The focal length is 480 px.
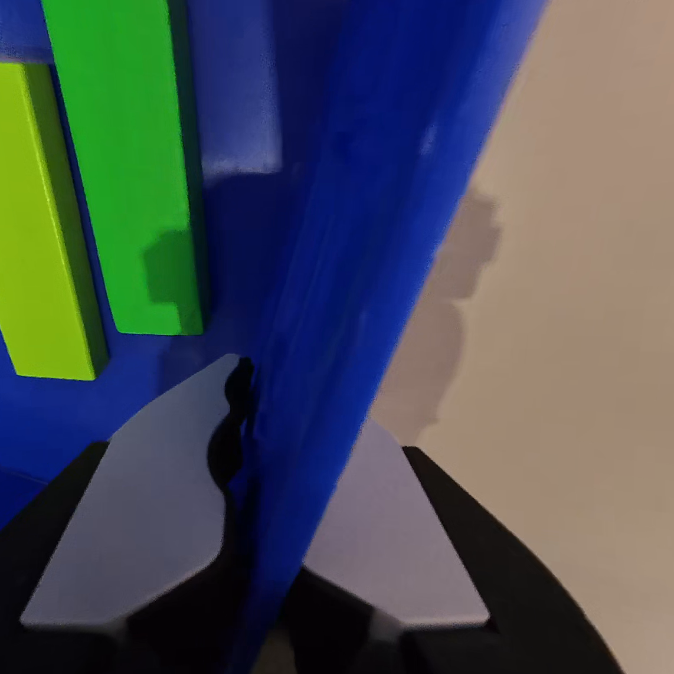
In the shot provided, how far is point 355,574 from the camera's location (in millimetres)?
68

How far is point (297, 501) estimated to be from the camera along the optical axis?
6.2 centimetres

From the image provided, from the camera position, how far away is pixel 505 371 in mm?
163

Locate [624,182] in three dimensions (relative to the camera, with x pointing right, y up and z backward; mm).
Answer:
(68, 36, -137)

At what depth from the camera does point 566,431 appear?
6.78 inches

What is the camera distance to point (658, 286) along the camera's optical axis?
5.87 inches

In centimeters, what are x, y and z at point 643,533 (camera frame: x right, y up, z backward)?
(11.2, -7.6, -19.1)

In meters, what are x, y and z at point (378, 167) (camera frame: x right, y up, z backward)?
(0.004, 0.019, -0.059)

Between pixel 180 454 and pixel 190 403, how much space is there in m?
0.018

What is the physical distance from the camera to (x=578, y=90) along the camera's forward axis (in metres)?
0.130

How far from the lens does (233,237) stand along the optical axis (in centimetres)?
14.0

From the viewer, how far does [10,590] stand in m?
0.057

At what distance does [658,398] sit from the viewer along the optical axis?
0.541ft
